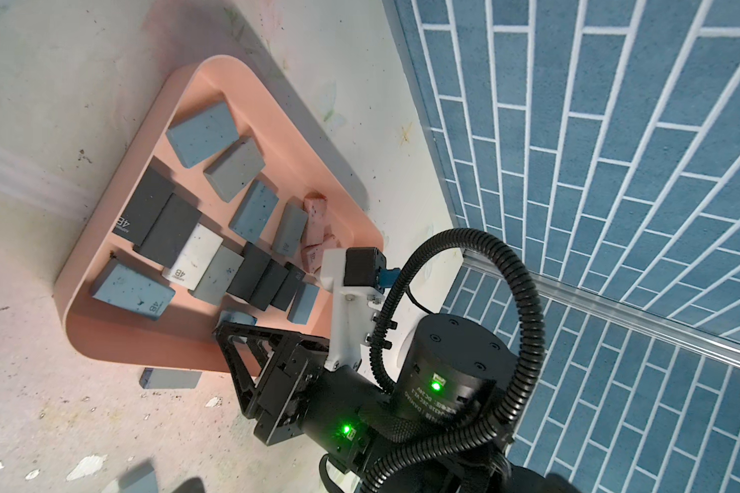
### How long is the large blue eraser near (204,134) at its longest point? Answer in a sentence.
Lengthwise, the large blue eraser near (204,134) comes in at around 1.8 in.

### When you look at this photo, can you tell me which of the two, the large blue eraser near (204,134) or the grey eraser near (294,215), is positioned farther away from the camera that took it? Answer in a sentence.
Between the large blue eraser near (204,134) and the grey eraser near (294,215), the object deeper in the scene is the grey eraser.

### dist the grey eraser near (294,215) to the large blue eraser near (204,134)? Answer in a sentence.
As the crow flies, the grey eraser near (294,215) to the large blue eraser near (204,134) is 4.1 in.

